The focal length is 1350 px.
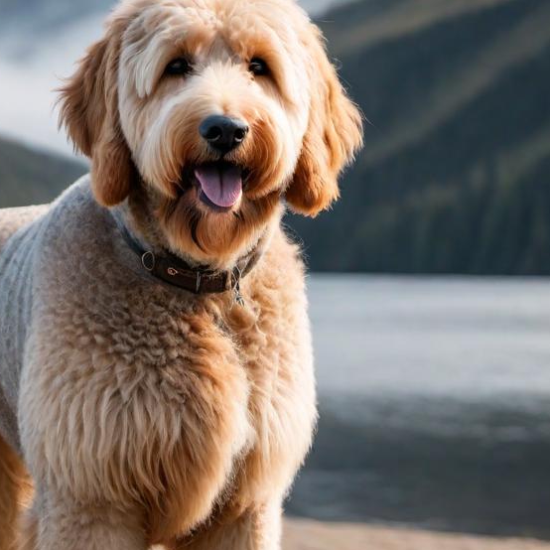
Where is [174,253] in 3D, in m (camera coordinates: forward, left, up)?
(4.59, 0.34, 0.07)

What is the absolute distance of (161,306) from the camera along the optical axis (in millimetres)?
4550

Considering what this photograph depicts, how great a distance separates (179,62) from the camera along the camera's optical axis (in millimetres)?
4407

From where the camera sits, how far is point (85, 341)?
4.48m

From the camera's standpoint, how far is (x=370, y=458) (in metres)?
22.3

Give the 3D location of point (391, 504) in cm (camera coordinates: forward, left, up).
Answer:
(1834, -158, -313)

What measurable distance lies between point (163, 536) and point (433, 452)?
18709 mm

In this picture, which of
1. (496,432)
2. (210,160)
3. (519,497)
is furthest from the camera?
(496,432)

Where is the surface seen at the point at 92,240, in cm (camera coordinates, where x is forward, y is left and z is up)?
(466, 63, 12)

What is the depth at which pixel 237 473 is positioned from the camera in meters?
4.63

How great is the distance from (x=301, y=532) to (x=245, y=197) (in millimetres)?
9512

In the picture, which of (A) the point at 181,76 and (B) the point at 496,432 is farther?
(B) the point at 496,432

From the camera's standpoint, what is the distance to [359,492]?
19165 mm

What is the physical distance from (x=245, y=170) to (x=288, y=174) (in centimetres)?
20

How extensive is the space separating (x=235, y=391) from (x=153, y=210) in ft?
2.20

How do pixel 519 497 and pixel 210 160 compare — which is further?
pixel 519 497

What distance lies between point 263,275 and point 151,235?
462 mm

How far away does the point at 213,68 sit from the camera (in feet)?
14.3

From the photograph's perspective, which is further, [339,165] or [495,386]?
[495,386]

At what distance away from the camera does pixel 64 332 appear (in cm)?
452

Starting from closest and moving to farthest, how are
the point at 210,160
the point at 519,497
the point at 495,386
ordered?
1. the point at 210,160
2. the point at 519,497
3. the point at 495,386

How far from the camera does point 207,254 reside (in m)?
4.42

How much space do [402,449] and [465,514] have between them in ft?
18.5
